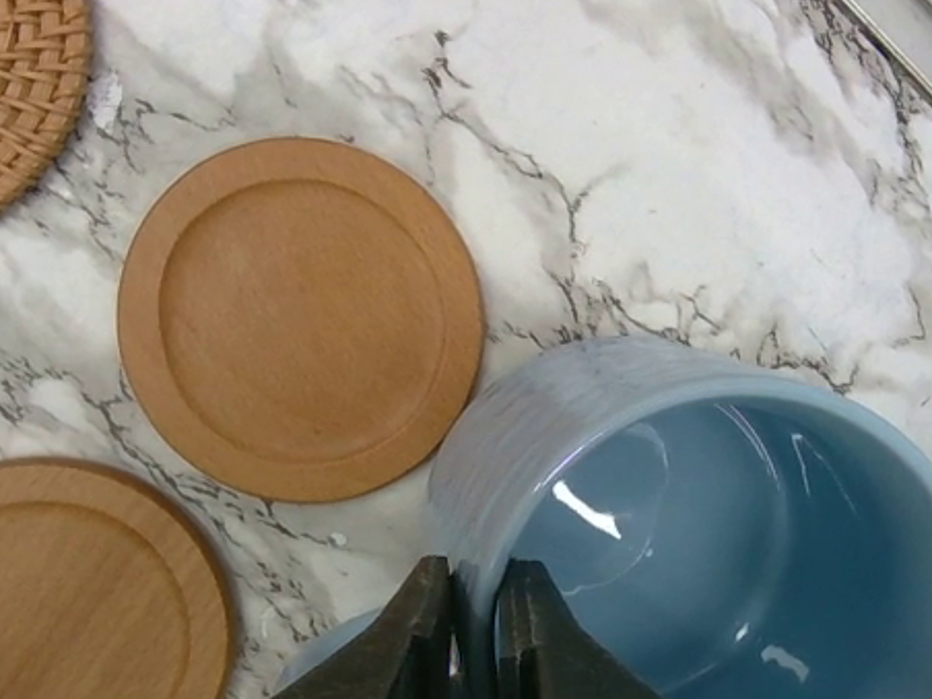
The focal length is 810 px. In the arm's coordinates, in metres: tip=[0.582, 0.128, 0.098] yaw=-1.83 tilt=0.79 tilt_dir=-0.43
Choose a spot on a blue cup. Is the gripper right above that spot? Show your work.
Blue cup: pixel (753, 541)
Spot straight below the gripper: (449, 523)
Error right in the picture ≈ 0.079 m
Error up in the picture ≈ -0.007 m
Picture right, in the arm's axes = (cos(yaw), sin(yaw)) = (cos(-1.83), sin(-1.83)) = (-0.256, -0.967)
Picture up, in the arm's axes = (-sin(yaw), cos(yaw)) = (0.967, -0.256)
Move = error right · picture right + error up · picture up = 0.079 · (-0.256, -0.967) + (-0.007) · (0.967, -0.256) = (-0.027, -0.075) m
New position = tip + move = (0.582, 0.128) + (-0.027, -0.075) = (0.555, 0.053) m
Length of the move = √((-0.027)² + (-0.075)²) = 0.080 m
Lined up (within 0.02 m)? 0.080 ≥ 0.02, so no
